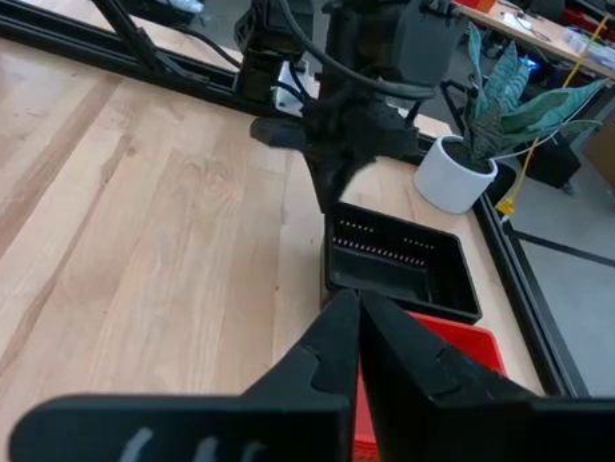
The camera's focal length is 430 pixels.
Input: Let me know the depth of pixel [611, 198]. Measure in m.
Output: 3.062 metres
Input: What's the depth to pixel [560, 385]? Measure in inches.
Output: 17.3 inches
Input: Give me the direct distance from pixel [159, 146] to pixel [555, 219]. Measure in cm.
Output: 262.8 centimetres
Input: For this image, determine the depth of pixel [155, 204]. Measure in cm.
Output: 44.7 centimetres
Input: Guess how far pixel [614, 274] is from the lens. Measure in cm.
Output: 234.8 centimetres
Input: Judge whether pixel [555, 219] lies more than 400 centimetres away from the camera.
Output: Nope
